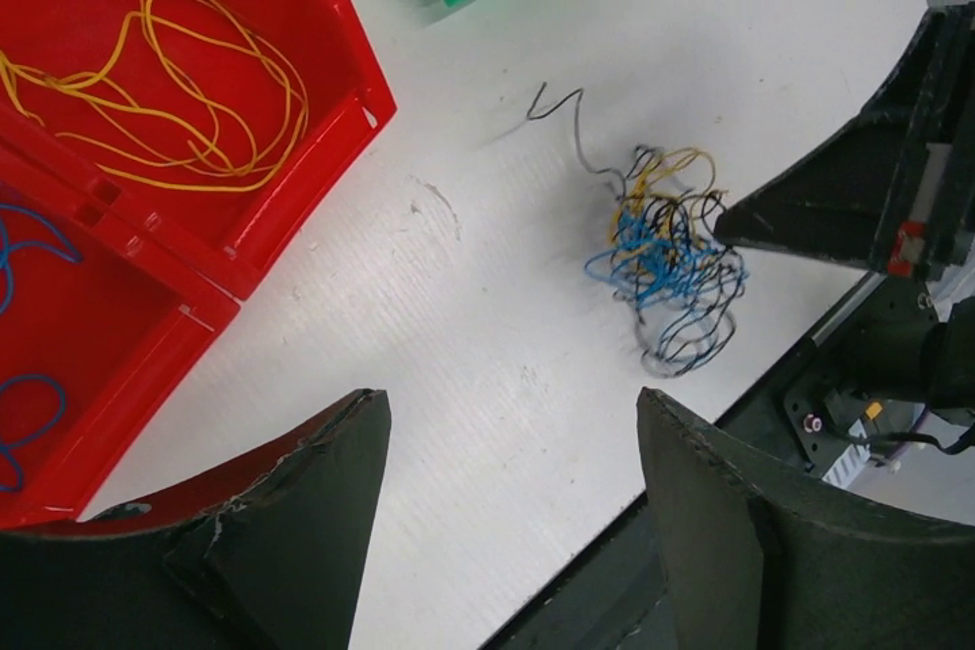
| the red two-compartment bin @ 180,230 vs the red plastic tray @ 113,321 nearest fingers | red two-compartment bin |
